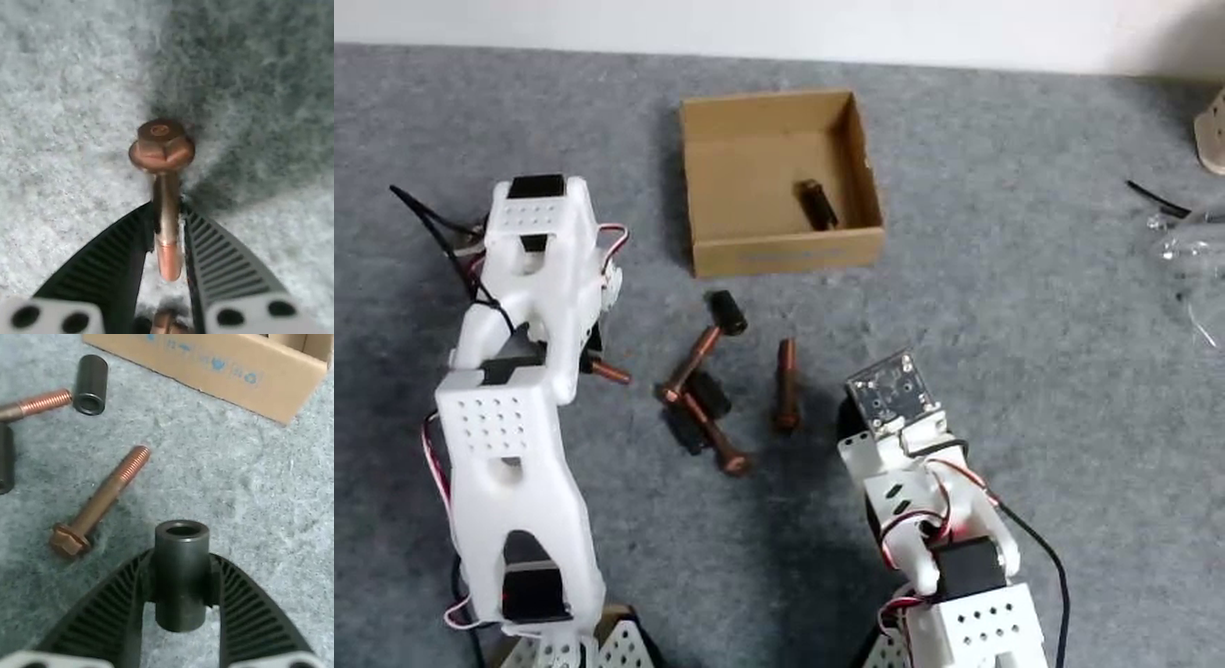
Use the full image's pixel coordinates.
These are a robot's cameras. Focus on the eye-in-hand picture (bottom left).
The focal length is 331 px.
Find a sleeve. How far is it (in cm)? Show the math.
Position in the image: (182, 600)
Endpoints: (182, 519), (182, 632)
Span in pixels = 632 - 519 = 113 px
Physical span ~ 4.0 cm
Distance = focal length * physical span / span in pixels = 331 * 4.0 / 113 = 11.7 cm
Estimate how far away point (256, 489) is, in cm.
20.1
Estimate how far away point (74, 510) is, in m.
0.171
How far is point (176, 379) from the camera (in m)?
0.224
